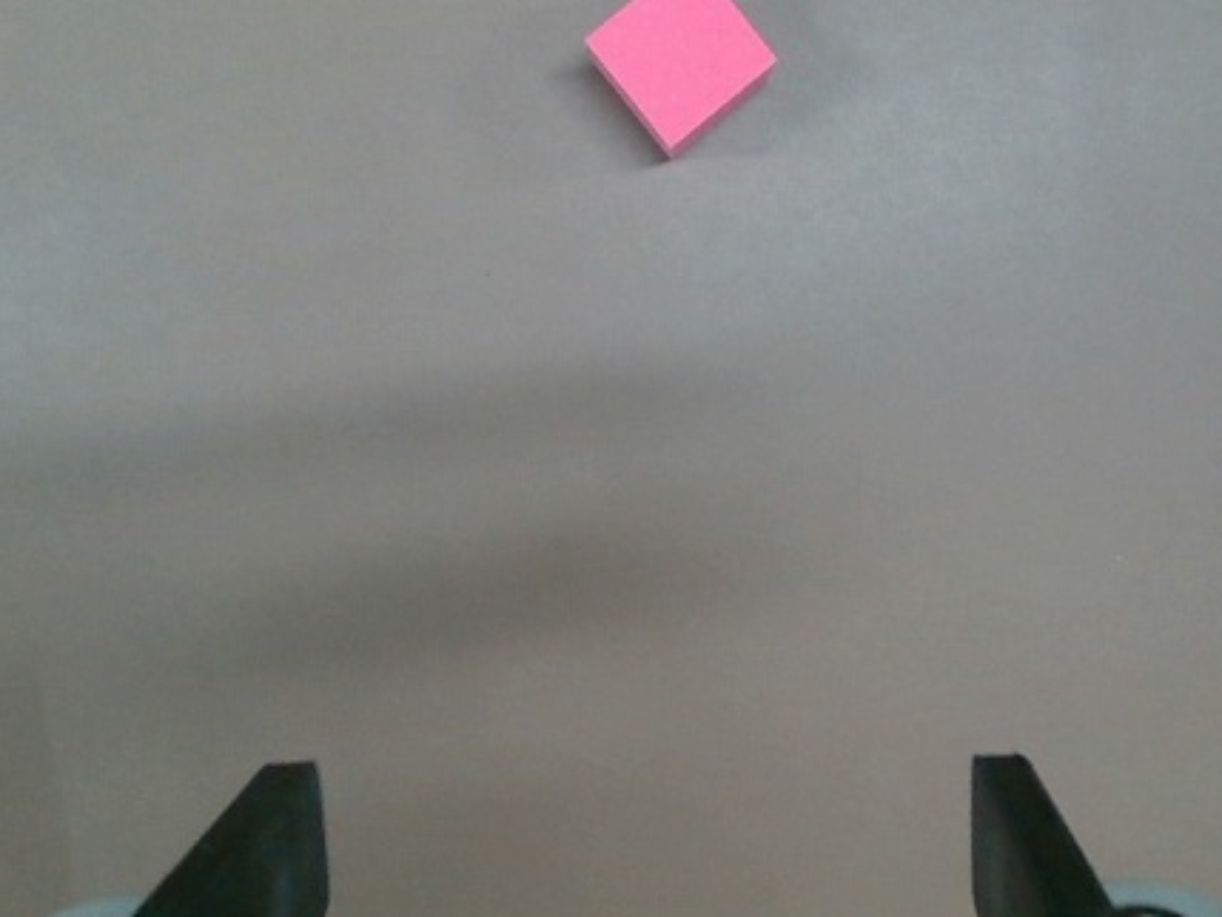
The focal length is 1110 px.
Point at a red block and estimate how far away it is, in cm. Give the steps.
Location: (682, 52)
Edge pixels: (622, 102), (740, 8)
Size in the image = √((740 - 622)² + (102 - 8)²) = 151 px
True size ≈ 6.4 cm
Distance = focal length × true size / size in the image = 1110 × 6.4 / 151 = 47.0 cm
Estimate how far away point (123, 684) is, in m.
0.557
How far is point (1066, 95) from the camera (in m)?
0.535
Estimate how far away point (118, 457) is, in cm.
54.4
